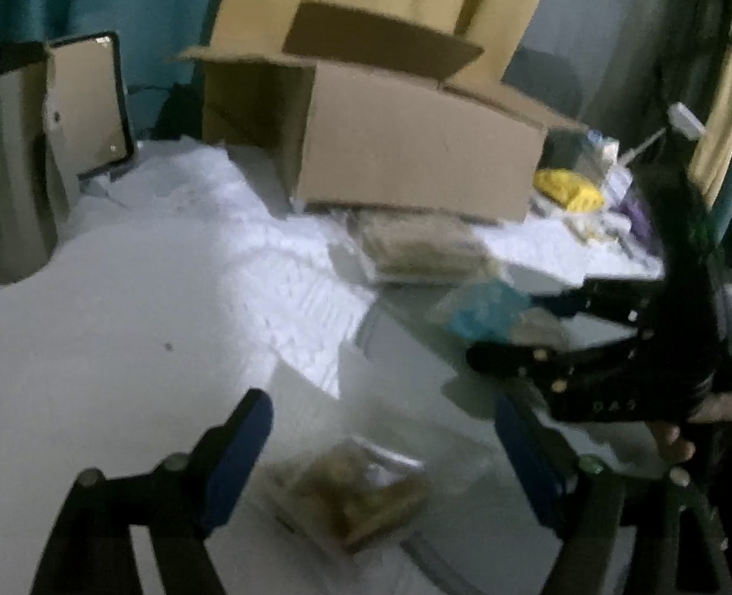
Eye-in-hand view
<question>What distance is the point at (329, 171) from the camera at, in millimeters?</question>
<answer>247 mm, roughly.</answer>
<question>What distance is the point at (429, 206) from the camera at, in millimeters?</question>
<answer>297 mm, roughly.</answer>
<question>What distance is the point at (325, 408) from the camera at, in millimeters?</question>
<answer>155 mm, roughly.</answer>
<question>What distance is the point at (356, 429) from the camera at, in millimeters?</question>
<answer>150 mm, roughly.</answer>
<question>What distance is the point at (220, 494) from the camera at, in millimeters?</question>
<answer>69 mm, roughly.</answer>
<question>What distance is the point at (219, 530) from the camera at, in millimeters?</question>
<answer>99 mm, roughly.</answer>
